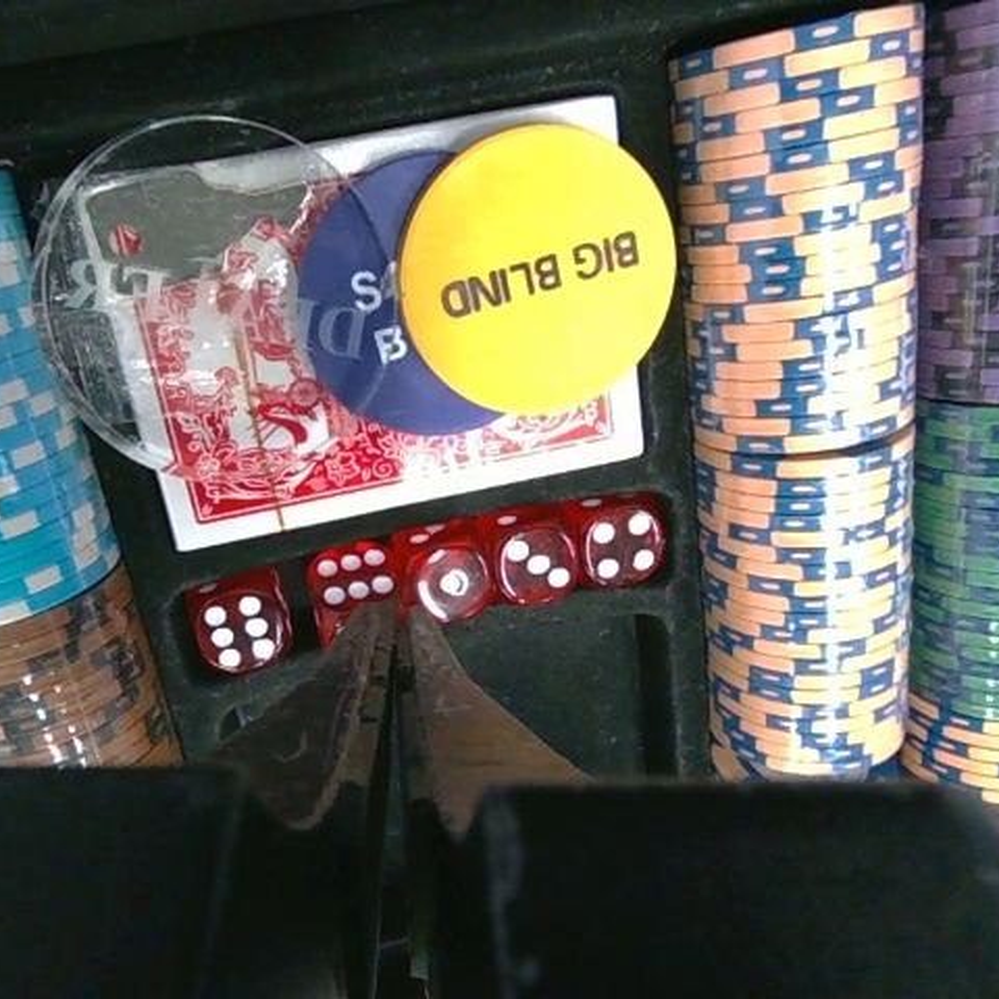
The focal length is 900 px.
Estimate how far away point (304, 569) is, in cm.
17.2
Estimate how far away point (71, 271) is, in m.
0.141
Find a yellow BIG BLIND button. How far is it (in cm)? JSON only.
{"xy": [538, 248], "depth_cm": 14.5}
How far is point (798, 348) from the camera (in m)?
0.147
